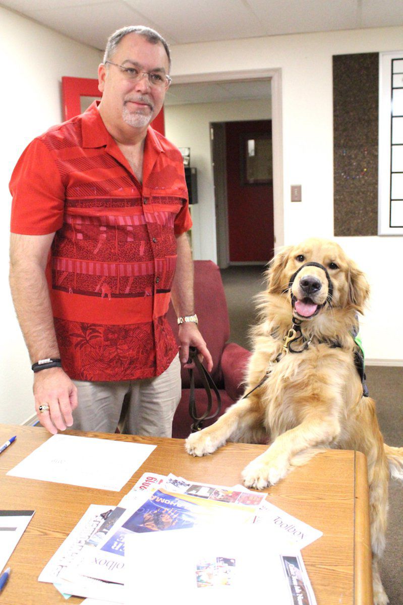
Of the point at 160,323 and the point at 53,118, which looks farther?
the point at 53,118

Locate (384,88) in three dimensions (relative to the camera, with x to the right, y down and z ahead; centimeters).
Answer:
(142, -166, 415)

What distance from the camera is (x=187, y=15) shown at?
142 inches

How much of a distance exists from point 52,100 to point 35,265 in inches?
114

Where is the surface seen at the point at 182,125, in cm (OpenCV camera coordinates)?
(-30, -274, 833)

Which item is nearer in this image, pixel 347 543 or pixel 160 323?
pixel 347 543

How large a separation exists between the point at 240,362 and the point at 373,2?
251 cm

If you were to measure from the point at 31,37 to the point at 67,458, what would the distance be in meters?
3.24

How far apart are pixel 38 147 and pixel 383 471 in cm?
144

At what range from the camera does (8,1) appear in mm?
3143

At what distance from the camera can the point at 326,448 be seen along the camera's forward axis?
147 cm

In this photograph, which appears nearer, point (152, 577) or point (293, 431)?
point (152, 577)

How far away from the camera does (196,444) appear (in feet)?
4.23

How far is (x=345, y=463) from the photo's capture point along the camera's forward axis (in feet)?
4.02

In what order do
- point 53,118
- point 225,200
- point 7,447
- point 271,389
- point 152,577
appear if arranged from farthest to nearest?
1. point 225,200
2. point 53,118
3. point 271,389
4. point 7,447
5. point 152,577

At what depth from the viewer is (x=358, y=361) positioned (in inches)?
67.7

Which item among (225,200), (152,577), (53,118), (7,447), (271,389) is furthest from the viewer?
(225,200)

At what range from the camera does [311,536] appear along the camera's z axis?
965 mm

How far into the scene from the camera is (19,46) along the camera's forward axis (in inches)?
136

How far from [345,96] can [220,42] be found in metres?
1.10

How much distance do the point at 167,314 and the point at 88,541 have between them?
6.09 feet

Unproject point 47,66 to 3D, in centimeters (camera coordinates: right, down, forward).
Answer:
(-109, -168, 380)

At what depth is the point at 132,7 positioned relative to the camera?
135 inches
